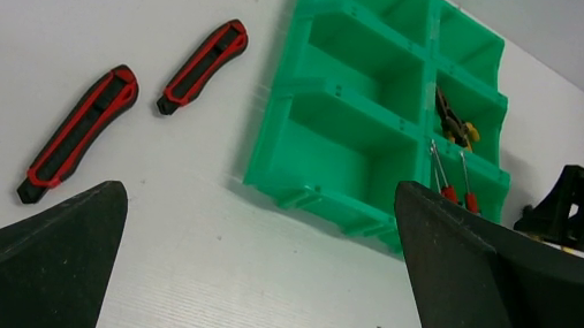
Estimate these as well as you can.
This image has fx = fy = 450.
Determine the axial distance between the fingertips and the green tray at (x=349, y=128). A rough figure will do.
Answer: around 26 cm
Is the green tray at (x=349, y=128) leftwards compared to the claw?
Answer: no
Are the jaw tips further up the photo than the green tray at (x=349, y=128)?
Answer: no
